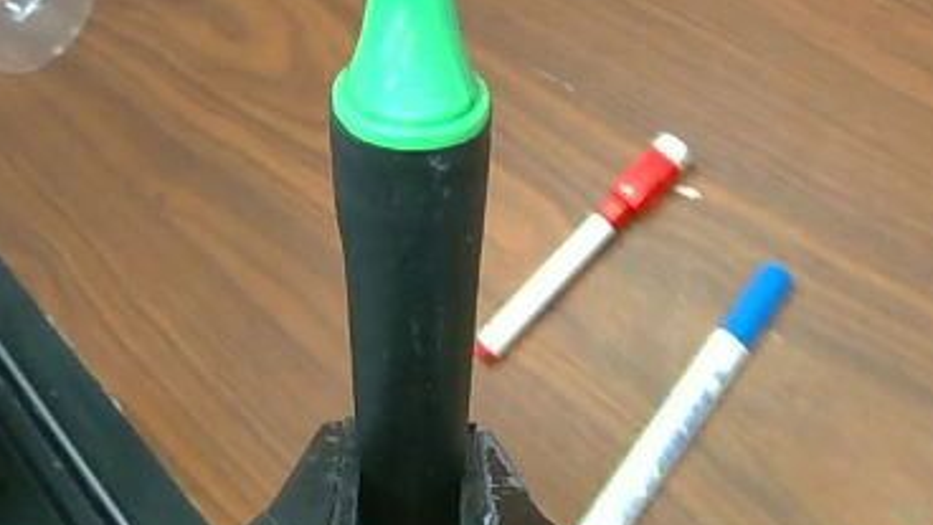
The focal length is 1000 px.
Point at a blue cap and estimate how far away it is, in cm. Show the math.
Pixel: (766, 295)
Endpoints: (735, 338), (785, 268)
Size in the image = √((785 - 735)² + (338 - 268)²) = 86 px
Real size ≈ 3.1 cm
Depth = focal length · real size / size in the image = 1000 · 3.1 / 86 = 36.0 cm
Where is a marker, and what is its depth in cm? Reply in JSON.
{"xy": [721, 358], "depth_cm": 34.7}
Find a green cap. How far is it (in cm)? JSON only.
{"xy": [411, 92], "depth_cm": 9.6}
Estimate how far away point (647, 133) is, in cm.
39.7
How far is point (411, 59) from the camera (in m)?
0.10
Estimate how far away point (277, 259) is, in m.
0.45
